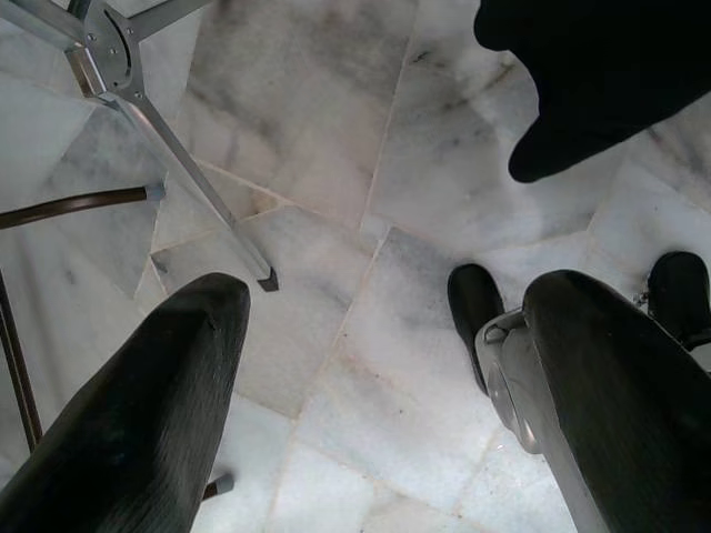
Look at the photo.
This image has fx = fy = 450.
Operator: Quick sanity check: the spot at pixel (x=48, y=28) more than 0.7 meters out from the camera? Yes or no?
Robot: No
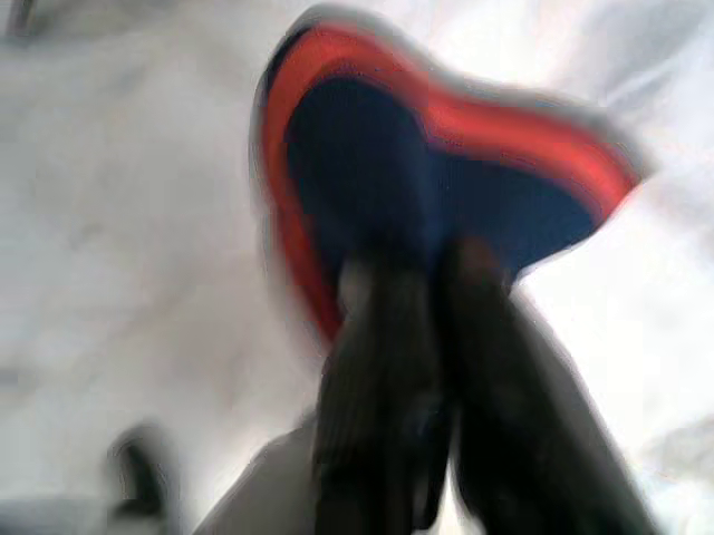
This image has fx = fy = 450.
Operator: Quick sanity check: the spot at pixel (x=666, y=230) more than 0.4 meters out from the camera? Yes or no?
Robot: Yes
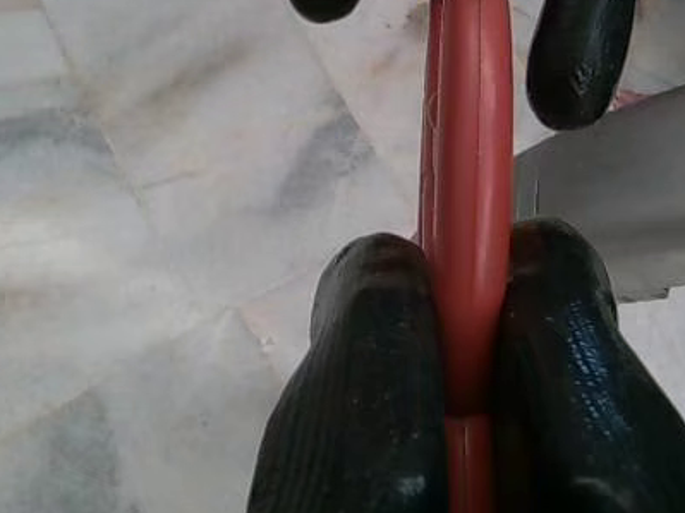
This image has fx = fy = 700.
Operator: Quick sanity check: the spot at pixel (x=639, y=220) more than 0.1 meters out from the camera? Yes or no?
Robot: Yes
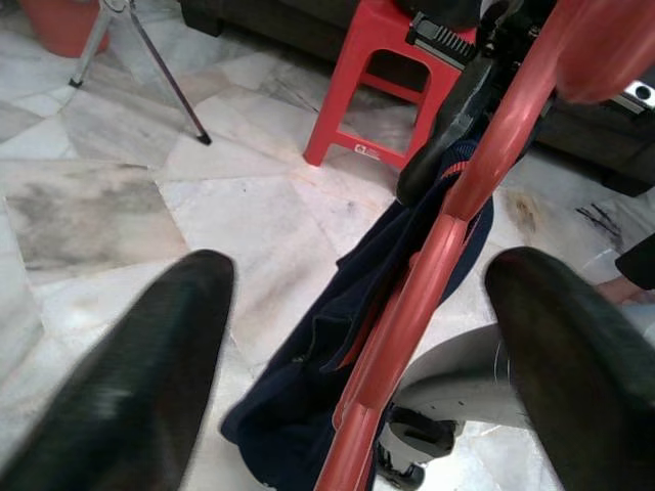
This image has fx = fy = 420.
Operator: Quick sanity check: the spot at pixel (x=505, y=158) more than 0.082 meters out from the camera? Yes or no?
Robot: Yes
